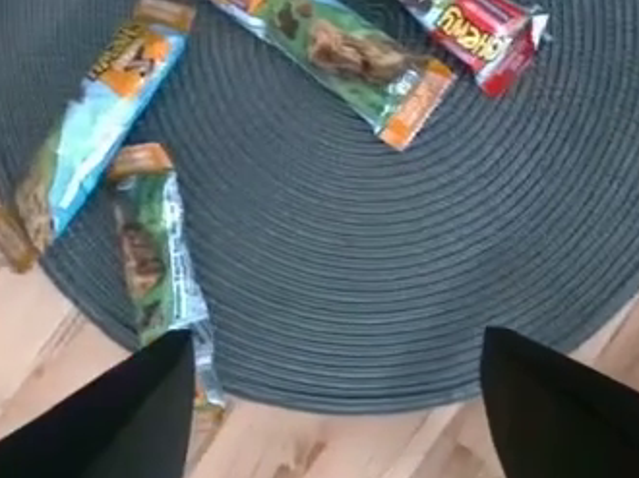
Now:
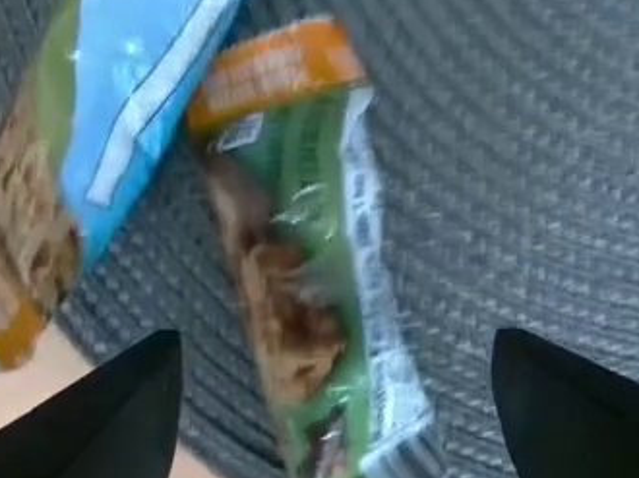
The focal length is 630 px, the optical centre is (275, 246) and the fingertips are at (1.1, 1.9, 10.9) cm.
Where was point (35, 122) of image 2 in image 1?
[39, 177]
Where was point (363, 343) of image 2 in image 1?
[170, 274]
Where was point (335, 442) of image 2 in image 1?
[157, 315]
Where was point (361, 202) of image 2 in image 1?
[173, 215]
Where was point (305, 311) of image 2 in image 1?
[147, 259]
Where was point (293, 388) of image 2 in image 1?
[139, 290]
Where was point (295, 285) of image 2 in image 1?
[144, 248]
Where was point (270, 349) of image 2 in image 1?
[131, 274]
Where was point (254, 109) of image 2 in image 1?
[132, 174]
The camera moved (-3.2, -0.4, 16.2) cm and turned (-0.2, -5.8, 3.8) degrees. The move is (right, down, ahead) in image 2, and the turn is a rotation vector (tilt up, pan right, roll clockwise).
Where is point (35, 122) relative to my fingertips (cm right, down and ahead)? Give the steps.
Same point in image 1: (39, 177)
Lens distortion: small
Without the rotation = (39, 177) rotated by (0.2, 5.8, -3.8) degrees = (105, 190)
Shift in x = 105 - 35 = 70 px
Pixels from centre = 105 - 275 = -170 px
Depth = (focal length · move right - pixels from centre · move ahead) / shift = (630 · (-3.2) - (-170) · 16.2) / 70 = (-2016 - (-2754)) / 70 = 738 / 70 = 10.5 cm
Right of the camera = (x - centre x) · depth / focal length = (35 - 275) · 10.5 / 630 = -4.0 cm
Down from the camera = (y - centre y) · depth / focal length = (122 - 246) · 10.5 / 630 = -2.1 cm
Offset = (right, down, depth) - fingertips = (-4.0, -2.1, 10.5) - (1.1, 1.9, 10.9) = (-5.1, -4.0, -0.4) cm
Between the fingers? no
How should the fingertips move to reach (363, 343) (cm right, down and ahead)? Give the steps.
Same point in image 1: (170, 274)
Lens distortion: small
Without the rotation = (170, 274) rotated by (0.2, 5.8, -3.8) degrees = (237, 276)
Shift in x = 237 - 363 = -126 px
Pixels from centre = 237 - 275 = -38 px
Depth = (focal length · move right - pixels from centre · move ahead) / shift = (630 · (-3.2) - (-38) · 16.2) / (-126) = (-2016 - (-615.6)) / (-126) = -1400.4 / (-126) = 11.1 cm
Right of the camera = (x - centre x) · depth / focal length = (363 - 275) · 11.1 / 630 = 1.6 cm
Down from the camera = (y - centre y) · depth / focal length = (343 - 246) · 11.1 / 630 = 1.7 cm
Offset = (right, down, depth) - fingertips = (1.6, 1.7, 11.1) - (1.1, 1.9, 10.9) = (0.5, -0.2, 0.2) cm
Between the fingers? yes
